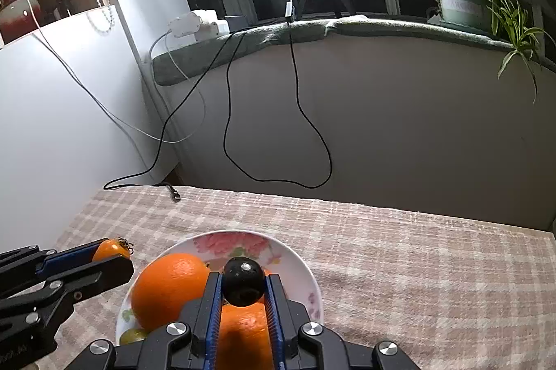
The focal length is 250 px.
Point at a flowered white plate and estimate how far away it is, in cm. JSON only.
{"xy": [304, 282], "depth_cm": 18.8}
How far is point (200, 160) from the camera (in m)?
0.689
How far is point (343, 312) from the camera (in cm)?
18.9
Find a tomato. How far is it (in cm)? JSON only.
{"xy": [111, 250], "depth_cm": 13.6}
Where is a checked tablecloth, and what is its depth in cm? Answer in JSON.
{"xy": [423, 286], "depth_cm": 17.8}
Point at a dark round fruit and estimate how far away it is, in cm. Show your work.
Position in the image: (243, 281)
Opposite edges: (221, 282), (265, 282)
Apparent size = 265 − 221 = 44 px
Physical size ≈ 2.0 cm
Distance from the camera = focal length × physical size ÷ apparent size = 250 × 2.0 ÷ 44 = 11.4 cm
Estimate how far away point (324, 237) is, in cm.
25.1
